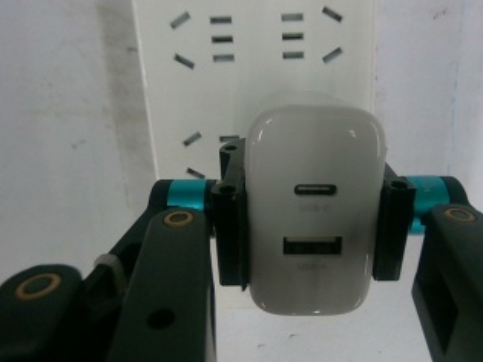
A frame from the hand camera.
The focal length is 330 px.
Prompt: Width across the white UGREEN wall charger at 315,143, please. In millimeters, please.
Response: 30 mm

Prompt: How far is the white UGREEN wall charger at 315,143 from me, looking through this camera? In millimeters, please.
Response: 73 mm

